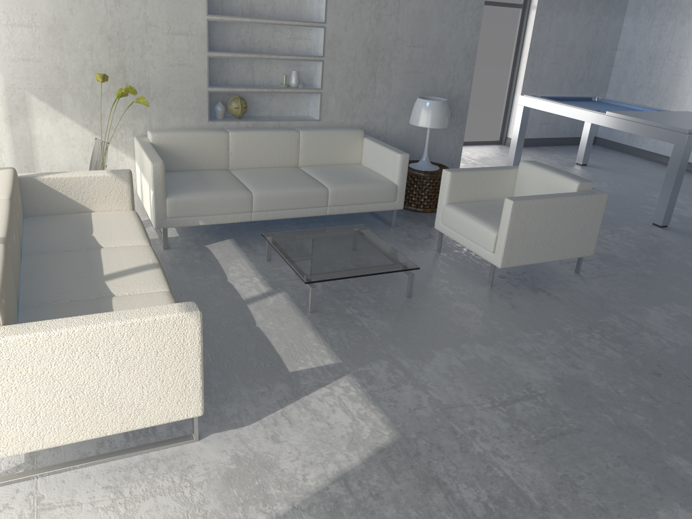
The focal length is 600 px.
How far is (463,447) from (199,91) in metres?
3.30

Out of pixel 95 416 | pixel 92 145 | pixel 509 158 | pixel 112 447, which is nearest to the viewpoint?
pixel 95 416

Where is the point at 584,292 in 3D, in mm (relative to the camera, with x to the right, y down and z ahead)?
(1534, 215, 3848)

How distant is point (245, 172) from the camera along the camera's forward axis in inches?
177

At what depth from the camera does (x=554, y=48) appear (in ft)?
25.4

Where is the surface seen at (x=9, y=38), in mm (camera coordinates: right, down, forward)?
(-2171, -1422, 3861)

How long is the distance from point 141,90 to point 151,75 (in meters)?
0.13

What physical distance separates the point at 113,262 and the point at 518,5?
650 cm

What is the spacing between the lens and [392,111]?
5250mm

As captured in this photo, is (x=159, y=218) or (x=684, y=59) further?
(x=684, y=59)

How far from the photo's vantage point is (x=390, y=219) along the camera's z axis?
492 centimetres

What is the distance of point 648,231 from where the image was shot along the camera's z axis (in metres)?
5.13

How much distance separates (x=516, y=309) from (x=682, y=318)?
40.0 inches

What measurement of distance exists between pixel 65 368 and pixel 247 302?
1.52 m

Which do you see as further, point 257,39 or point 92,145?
point 257,39

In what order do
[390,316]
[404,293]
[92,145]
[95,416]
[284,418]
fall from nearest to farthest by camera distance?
[95,416]
[284,418]
[390,316]
[404,293]
[92,145]

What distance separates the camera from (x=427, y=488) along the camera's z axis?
2.16 meters

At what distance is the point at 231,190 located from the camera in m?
4.06

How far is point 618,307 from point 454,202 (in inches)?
49.4

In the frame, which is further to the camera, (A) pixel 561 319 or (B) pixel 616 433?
(A) pixel 561 319

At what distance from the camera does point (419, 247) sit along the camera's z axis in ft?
14.3

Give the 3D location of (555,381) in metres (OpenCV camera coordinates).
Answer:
(1.00, 0.58, 2.87)

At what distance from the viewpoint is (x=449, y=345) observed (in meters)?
3.11
